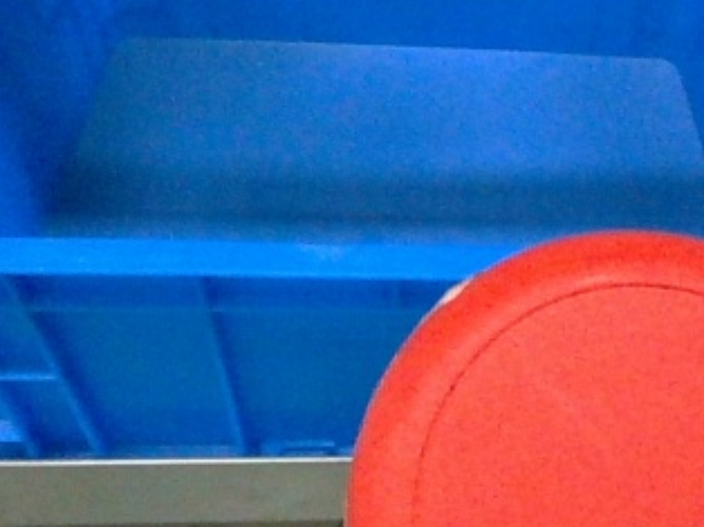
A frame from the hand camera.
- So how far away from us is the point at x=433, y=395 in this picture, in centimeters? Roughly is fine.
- 7 centimeters.
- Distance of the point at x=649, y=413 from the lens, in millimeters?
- 64 millimeters.
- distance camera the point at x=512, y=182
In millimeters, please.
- 552 millimeters.
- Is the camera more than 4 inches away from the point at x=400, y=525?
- No.
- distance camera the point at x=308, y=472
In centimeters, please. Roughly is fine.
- 44 centimeters.
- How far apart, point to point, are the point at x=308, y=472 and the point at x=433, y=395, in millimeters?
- 380 millimeters.
